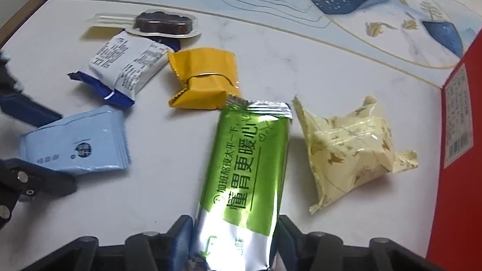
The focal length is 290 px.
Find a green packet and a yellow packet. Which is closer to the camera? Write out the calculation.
Green packet: at (241, 195), depth ≈ 14.4 cm
Yellow packet: at (206, 71), depth ≈ 20.1 cm
Comparison: 14.4 < 20.1
Closer: green packet
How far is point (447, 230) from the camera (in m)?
0.151
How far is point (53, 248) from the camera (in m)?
0.157
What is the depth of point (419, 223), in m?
0.175
